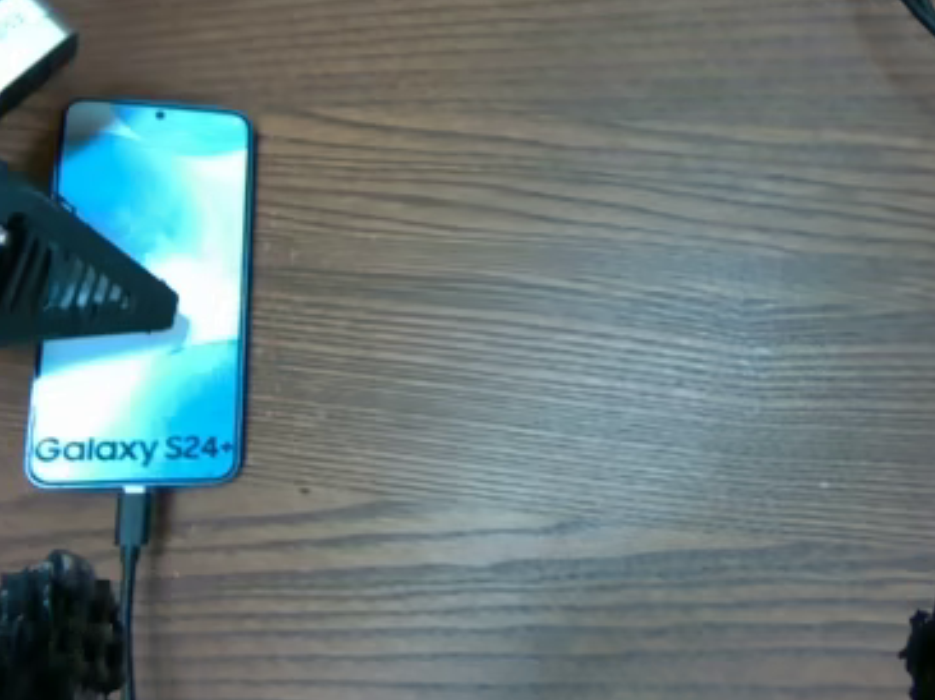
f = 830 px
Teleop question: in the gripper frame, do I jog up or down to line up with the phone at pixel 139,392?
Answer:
Down.
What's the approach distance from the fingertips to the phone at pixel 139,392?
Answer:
21.0 centimetres.
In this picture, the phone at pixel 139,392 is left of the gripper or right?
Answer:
Left.
